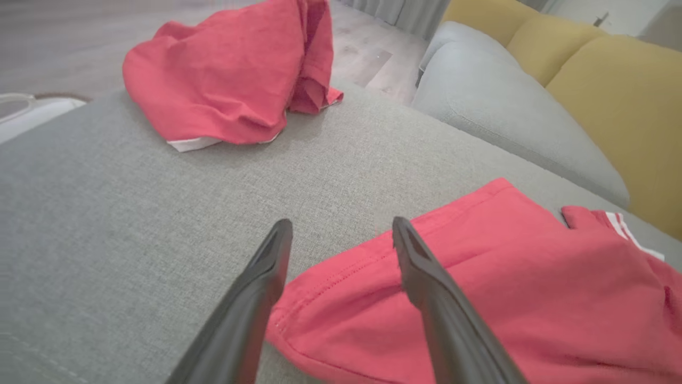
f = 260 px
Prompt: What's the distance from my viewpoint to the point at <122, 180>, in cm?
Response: approx. 18.1 centimetres

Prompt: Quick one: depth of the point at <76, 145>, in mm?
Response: approx. 192 millimetres

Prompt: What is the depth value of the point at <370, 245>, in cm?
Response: approx. 18.7 centimetres

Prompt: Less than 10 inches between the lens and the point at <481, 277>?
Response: yes

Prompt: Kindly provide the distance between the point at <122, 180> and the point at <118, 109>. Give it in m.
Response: approx. 0.097 metres

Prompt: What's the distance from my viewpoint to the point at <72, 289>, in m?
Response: approx. 0.135 metres

